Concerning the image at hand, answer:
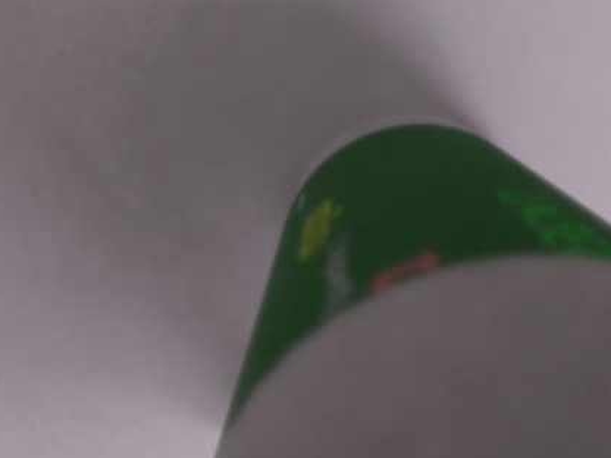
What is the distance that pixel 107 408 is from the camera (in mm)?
131

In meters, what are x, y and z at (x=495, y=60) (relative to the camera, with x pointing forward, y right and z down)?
(0.103, 0.035, -0.031)

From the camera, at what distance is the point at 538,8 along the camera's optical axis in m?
0.100

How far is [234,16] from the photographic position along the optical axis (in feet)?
0.341

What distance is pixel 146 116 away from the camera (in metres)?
0.111

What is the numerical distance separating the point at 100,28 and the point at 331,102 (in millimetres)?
43

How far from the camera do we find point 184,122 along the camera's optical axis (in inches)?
4.35

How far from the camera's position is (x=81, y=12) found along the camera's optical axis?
0.105 m

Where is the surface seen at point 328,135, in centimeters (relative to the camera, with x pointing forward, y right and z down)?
(11.0, 0.4, -1.8)

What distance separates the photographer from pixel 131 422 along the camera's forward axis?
0.433 ft

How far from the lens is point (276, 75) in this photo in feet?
0.350
